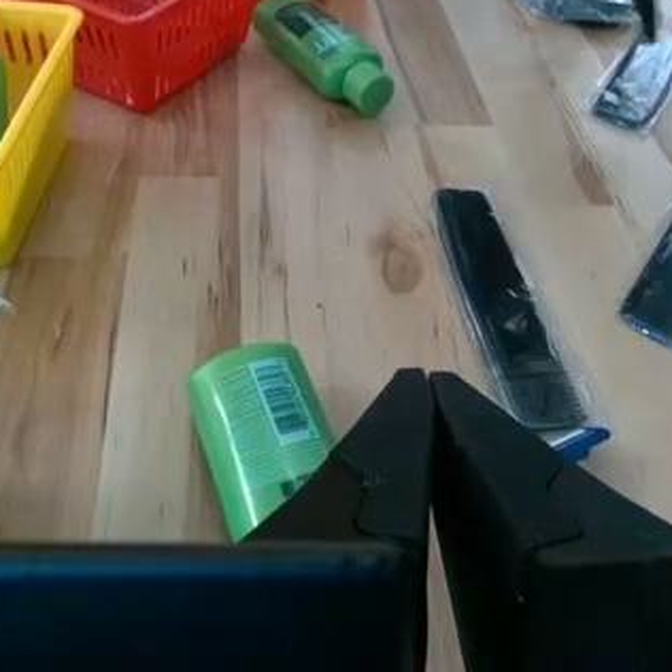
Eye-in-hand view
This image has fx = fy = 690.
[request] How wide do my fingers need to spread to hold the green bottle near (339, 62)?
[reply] 34mm.
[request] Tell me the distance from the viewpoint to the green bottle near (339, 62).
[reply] 345mm.
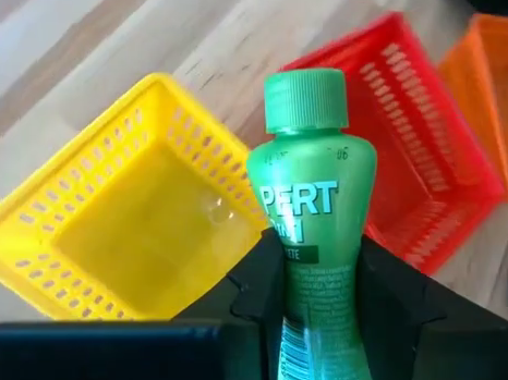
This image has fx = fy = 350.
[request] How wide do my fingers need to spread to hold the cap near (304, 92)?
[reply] 14mm.
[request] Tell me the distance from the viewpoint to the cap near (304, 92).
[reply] 82mm.
